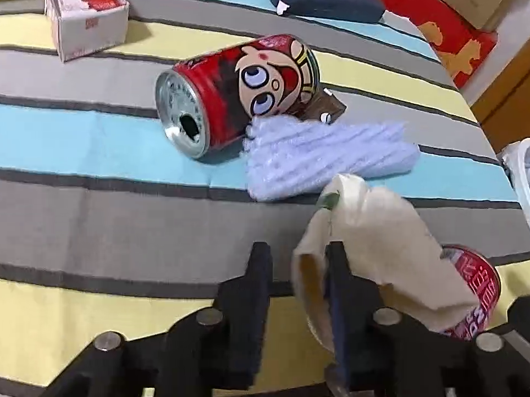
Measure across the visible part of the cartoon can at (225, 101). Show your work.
Actual size ≈ 9.6 cm
Edges: (160, 122), (319, 71)
Size in the image = √((319 − 160)² + (122 − 71)²) = 167 px
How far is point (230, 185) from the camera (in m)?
0.174
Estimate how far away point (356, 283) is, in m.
0.091
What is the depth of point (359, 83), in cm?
28.0
